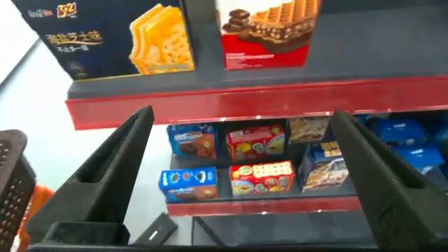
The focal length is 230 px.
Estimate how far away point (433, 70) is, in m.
0.259
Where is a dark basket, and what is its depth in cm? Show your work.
Location: (10, 183)
Edge pixels: (17, 130), (17, 230)
Size in pixels = 230 - 130 = 100 px
Physical size ~ 14.1 cm
Distance = focal length * physical size / size in pixels = 230 * 14.1 / 100 = 32.4 cm
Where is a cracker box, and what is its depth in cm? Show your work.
Location: (120, 35)
Edge pixels: (43, 40), (188, 40)
Size in pixels = 188 - 43 = 145 px
Physical size ~ 15.9 cm
Distance = focal length * physical size / size in pixels = 230 * 15.9 / 145 = 25.2 cm
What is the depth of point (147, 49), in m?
0.258
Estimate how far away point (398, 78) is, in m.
0.261
